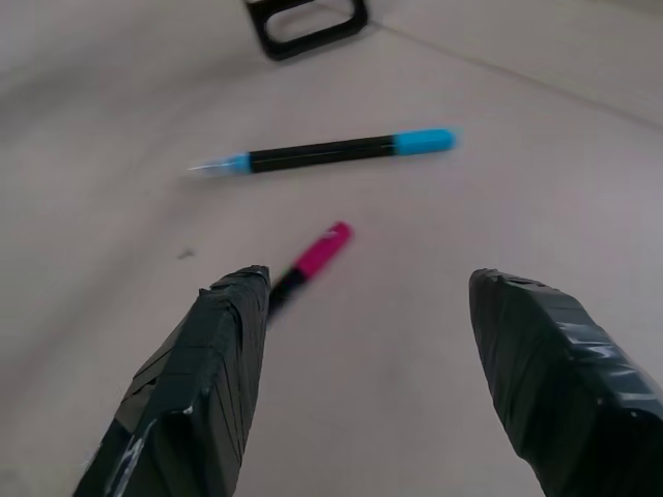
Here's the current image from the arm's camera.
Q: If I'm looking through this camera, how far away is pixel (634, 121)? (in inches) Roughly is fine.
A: 9 inches
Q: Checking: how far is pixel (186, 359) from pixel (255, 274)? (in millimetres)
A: 34 millimetres
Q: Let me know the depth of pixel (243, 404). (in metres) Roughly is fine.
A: 0.07 metres
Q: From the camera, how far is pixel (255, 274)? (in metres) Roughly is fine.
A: 0.09 metres
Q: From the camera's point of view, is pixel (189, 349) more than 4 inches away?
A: nope
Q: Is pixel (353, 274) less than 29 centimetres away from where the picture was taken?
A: yep
